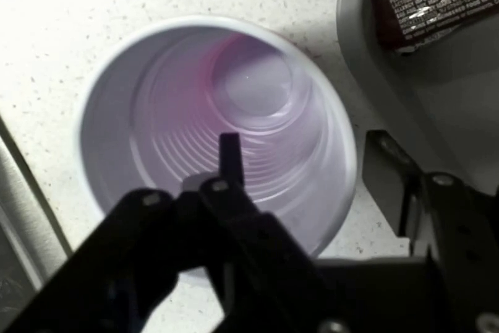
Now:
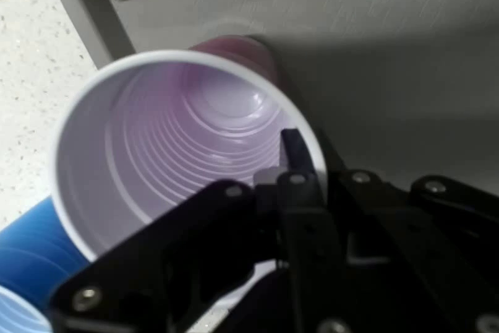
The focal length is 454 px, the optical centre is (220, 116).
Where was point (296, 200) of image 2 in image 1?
on the gripper
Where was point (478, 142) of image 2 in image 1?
out of view
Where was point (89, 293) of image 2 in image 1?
on the gripper
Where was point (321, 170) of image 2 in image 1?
on the gripper
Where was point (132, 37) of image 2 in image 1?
[435, 92]
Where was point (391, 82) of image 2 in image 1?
out of view
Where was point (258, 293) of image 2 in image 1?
on the gripper
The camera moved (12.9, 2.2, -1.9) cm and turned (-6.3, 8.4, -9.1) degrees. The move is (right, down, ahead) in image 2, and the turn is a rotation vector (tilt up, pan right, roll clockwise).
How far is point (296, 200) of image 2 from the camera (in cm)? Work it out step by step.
In image 1: it moves with the camera, so can't triangulate
Depth ≈ 11.8 cm
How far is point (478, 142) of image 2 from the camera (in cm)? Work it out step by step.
In image 1: out of view, so can't triangulate
Depth ≈ 25.6 cm
